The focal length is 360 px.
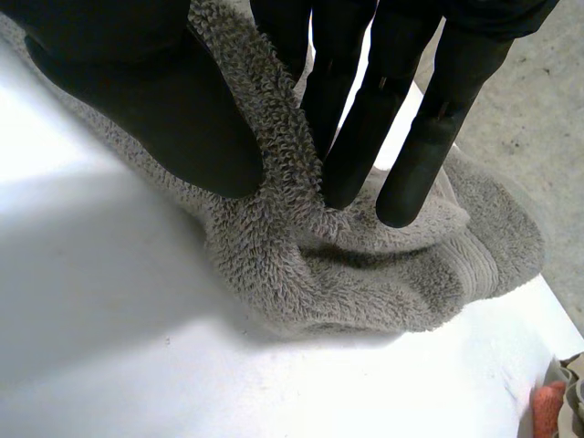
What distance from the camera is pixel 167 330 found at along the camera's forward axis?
0.143m

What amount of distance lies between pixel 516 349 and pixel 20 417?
41.0 cm

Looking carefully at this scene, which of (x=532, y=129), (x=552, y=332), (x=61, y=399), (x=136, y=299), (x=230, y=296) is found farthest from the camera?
(x=532, y=129)

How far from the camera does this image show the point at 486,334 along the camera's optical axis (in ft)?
1.085

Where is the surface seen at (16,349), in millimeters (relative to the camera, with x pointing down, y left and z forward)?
(42, 85, 112)

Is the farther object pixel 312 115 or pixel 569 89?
pixel 569 89

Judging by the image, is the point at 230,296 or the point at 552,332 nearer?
the point at 230,296

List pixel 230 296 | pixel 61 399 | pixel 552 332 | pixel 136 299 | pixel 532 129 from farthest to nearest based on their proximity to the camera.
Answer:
1. pixel 532 129
2. pixel 552 332
3. pixel 230 296
4. pixel 136 299
5. pixel 61 399

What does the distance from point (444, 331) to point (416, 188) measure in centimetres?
20.4

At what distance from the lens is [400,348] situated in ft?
0.771

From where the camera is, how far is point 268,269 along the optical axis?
13.9 centimetres

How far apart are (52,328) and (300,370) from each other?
0.355 feet

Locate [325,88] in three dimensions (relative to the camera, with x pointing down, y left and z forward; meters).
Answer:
(-0.048, -0.014, 0.135)

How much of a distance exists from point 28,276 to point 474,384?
29.6 cm

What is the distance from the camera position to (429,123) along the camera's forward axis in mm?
120

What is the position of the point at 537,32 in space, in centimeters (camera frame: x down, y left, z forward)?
(-28.8, -39.0, 55.7)

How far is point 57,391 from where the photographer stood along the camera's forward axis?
0.370 ft

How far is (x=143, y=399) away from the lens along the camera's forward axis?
0.126 m

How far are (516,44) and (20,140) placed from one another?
690 mm

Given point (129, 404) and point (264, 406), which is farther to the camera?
point (264, 406)

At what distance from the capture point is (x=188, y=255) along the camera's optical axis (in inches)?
6.48

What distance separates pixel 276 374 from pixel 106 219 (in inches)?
3.98

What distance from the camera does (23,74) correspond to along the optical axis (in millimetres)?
157
